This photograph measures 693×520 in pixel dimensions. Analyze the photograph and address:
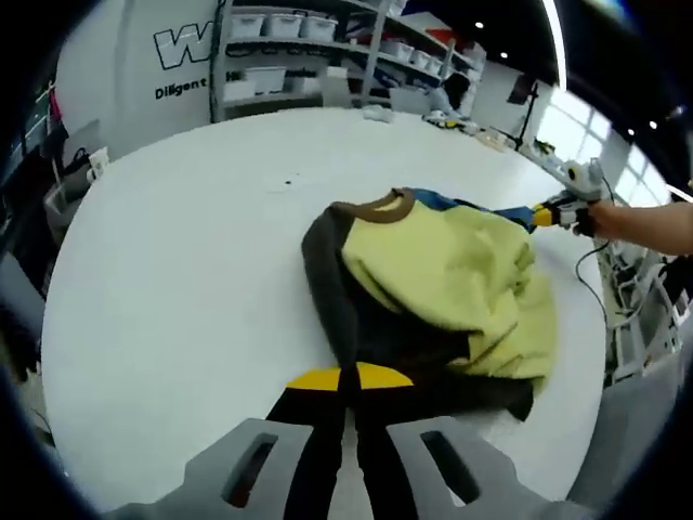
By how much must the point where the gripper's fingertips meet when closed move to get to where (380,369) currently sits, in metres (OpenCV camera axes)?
(0.016, 0.001, -0.027)

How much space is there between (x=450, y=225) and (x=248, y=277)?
24.8 centimetres

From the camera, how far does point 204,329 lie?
0.158 metres

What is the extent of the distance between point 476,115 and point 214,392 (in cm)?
578.2

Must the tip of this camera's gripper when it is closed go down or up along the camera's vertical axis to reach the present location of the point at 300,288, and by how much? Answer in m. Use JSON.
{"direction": "up", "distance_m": 0.023}

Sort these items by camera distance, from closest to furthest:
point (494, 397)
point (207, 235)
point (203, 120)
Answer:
point (494, 397)
point (207, 235)
point (203, 120)

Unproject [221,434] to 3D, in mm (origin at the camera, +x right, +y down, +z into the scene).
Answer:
(-90, 123, 105)

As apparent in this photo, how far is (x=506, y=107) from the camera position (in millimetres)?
3275

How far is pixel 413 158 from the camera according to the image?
1.674 feet

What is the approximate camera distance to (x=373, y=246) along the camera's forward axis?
235 millimetres

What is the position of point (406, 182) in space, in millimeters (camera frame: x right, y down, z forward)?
(103, -140, 398)

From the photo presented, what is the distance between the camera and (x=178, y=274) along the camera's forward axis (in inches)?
7.43

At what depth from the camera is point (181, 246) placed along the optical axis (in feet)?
0.704

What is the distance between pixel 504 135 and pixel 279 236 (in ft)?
6.460

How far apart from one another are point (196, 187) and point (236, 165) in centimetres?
9.5

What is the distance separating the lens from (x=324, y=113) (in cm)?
79.3

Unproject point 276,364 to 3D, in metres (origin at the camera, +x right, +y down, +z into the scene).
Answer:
(-0.056, 0.080, 0.153)

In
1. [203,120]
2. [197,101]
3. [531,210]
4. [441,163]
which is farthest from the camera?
[203,120]

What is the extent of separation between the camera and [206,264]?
0.670 feet

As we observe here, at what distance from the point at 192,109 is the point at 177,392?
2.500 m

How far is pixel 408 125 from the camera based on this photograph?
2.835 ft

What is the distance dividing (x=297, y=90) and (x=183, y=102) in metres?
1.163

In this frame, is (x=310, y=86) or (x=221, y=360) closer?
(x=221, y=360)

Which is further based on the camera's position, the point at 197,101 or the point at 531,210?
the point at 197,101

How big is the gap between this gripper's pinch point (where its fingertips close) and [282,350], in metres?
0.066

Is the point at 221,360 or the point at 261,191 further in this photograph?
the point at 261,191

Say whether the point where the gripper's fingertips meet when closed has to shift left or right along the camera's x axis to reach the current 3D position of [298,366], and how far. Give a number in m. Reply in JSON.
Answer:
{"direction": "left", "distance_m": 0.037}
